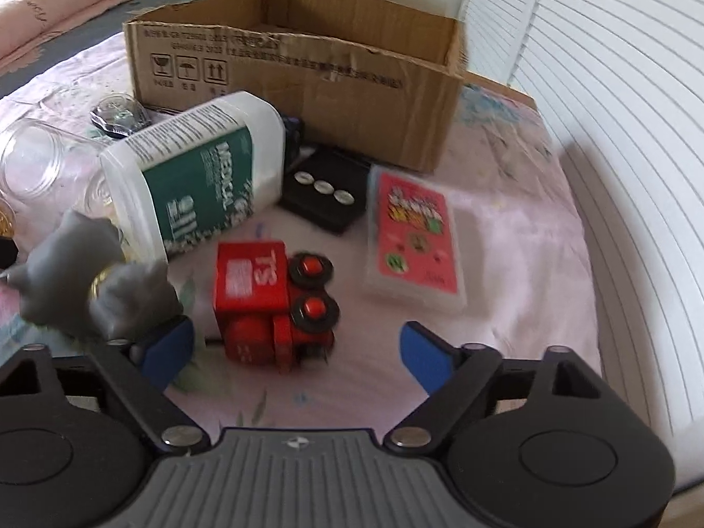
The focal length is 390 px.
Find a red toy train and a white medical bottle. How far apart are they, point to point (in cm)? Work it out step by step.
Red toy train: pixel (277, 314), depth ≈ 14.9 cm
White medical bottle: pixel (202, 169), depth ≈ 16.6 cm
Difference in the image plane ≈ 6.9 cm
Depth difference = 16.6 − 14.9 = 1.7 cm
Total distance = √(difference in the image plane² + depth difference²) = √(6.9² + 1.7²) = 7.1 cm
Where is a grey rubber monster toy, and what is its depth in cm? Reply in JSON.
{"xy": [132, 298], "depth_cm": 12.7}
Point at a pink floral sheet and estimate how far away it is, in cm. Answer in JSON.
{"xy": [525, 268], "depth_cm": 20.6}
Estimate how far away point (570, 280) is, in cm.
20.3
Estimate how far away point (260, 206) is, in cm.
21.2
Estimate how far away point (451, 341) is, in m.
0.170
